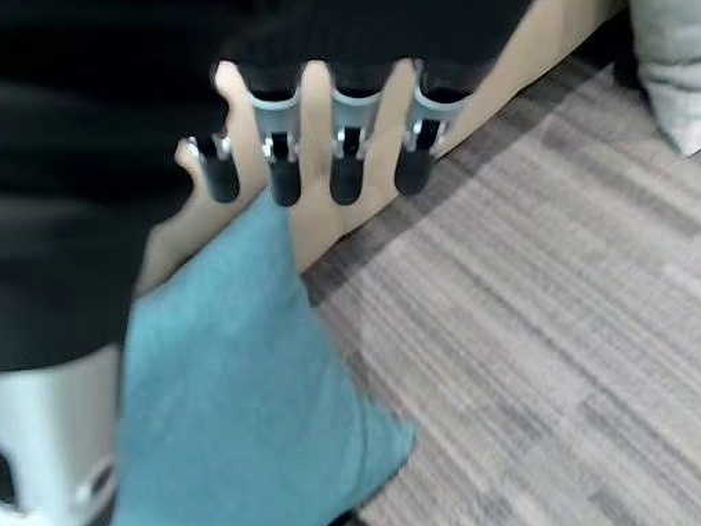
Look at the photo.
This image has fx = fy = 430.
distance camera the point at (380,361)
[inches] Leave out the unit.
24.9
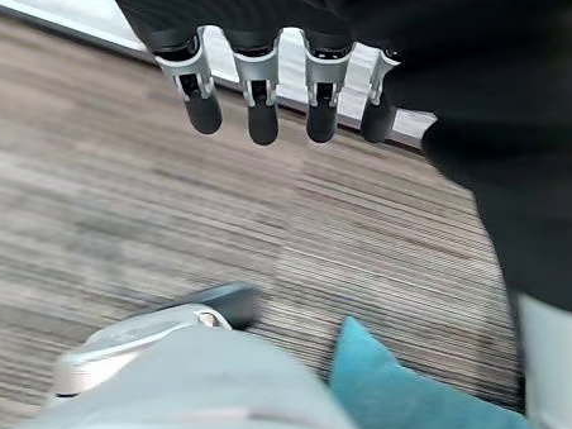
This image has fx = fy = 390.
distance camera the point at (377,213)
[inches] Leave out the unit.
25.3
